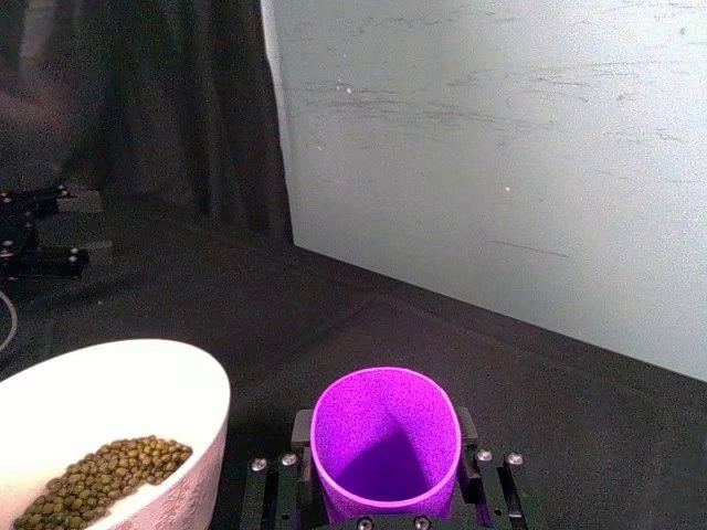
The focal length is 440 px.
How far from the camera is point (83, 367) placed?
9.85 inches

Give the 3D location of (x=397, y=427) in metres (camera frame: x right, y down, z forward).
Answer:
(0.017, 0.062, 0.166)

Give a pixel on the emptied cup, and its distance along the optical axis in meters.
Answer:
[384,444], 0.168 meters

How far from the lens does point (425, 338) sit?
0.386 metres

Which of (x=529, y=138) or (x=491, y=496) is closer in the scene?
(x=491, y=496)

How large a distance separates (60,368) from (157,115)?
27.09 inches

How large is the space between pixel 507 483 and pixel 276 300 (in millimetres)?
349

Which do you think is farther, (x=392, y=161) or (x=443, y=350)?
(x=392, y=161)

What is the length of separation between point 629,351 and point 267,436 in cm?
58.4

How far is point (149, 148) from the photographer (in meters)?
0.815

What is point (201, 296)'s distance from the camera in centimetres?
47.1

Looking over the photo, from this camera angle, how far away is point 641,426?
0.944ft

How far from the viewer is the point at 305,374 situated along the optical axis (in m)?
0.351

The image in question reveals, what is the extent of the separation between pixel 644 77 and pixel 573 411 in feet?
1.434

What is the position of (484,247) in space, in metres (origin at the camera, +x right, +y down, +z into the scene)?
(0.223, -0.030, 0.736)

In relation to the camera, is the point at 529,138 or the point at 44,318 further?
the point at 529,138

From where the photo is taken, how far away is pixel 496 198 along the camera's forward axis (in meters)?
0.690

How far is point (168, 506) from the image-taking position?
17.2cm
